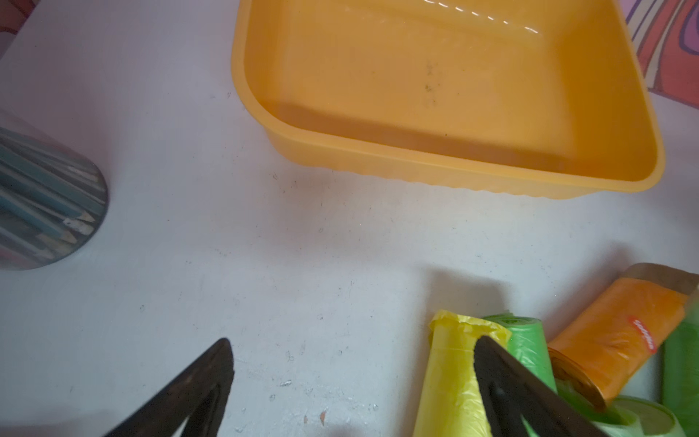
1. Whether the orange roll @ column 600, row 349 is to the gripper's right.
Yep.
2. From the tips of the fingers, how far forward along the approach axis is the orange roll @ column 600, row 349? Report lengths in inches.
2.4 inches.
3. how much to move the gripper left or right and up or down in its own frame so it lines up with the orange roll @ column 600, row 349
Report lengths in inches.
Right: 7.6 inches and down: 3.3 inches.
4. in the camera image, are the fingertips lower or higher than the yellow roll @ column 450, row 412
Higher.
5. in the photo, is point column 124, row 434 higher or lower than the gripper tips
Lower.
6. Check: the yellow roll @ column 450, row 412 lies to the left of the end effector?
Nope.
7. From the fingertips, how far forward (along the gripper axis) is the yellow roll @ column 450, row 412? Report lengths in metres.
0.024 metres.
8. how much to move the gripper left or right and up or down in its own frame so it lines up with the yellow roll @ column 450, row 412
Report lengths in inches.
Right: 2.5 inches and down: 3.5 inches.
